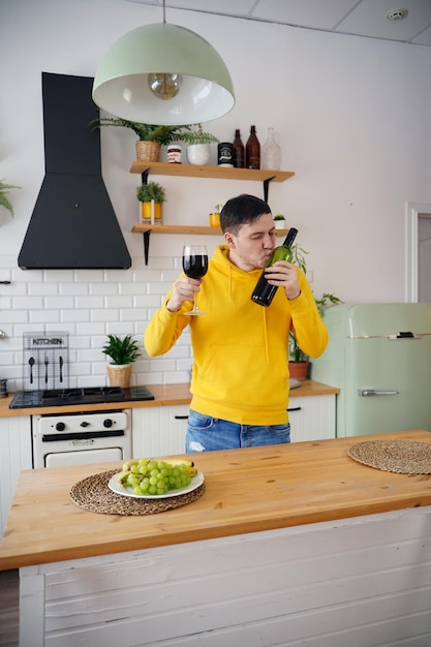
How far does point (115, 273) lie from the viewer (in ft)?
11.6

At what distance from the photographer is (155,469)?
54.7 inches

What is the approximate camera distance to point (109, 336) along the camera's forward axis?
3.47 meters

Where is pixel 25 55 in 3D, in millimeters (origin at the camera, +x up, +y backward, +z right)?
(1638, -3344, -1161)

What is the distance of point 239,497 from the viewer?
4.63 ft

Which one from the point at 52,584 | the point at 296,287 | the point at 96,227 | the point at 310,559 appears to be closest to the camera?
the point at 52,584

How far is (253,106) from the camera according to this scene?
12.5 ft

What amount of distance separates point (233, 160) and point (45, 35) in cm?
138

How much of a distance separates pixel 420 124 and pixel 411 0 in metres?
0.95

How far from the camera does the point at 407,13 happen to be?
3740mm

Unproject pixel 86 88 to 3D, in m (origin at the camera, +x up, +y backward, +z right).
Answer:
(1.41, -3.28, -0.77)

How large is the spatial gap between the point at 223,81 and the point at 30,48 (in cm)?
237

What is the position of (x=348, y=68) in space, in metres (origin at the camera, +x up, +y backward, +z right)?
(1.88, -4.05, 0.99)

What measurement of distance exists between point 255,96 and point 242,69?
7.8 inches

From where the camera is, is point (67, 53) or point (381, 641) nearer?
point (381, 641)

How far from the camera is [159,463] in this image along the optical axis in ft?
4.60

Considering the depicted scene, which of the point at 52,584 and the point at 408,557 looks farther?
the point at 408,557

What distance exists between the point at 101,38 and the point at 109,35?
5 cm

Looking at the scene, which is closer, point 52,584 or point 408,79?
point 52,584

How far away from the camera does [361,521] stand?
138 cm

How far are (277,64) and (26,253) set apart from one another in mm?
2212

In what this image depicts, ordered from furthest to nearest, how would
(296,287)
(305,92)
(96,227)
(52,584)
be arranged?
(305,92) > (96,227) > (296,287) > (52,584)

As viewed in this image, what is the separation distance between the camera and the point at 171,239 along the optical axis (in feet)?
12.0
